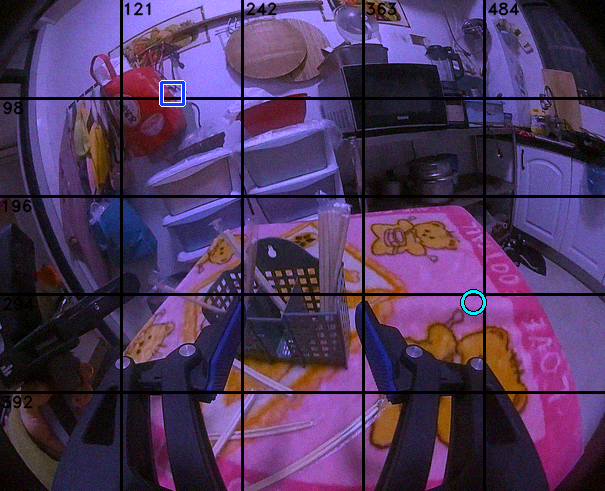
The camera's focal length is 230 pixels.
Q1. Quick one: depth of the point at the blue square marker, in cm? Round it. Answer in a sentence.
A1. Relative to the camera, the point at the blue square marker sits at a depth of 75 centimetres.

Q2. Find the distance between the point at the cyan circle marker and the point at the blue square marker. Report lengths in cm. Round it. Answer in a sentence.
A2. The segment joining the point at the cyan circle marker and the point at the blue square marker has a length of 124 centimetres.

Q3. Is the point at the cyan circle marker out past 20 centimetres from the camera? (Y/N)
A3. Y.

